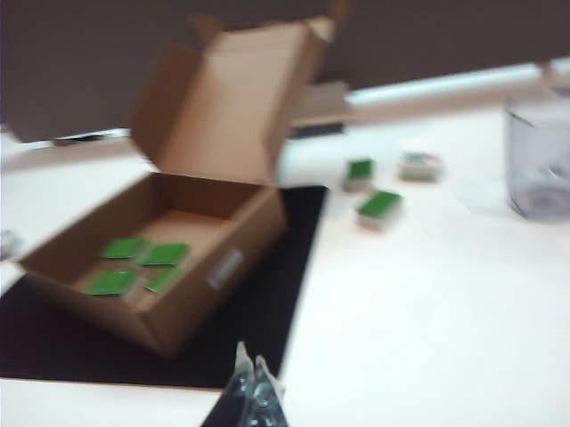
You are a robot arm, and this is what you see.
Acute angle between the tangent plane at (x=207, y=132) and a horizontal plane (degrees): 37
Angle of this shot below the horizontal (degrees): 32
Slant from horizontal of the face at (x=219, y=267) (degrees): 87
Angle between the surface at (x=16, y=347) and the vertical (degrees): 89
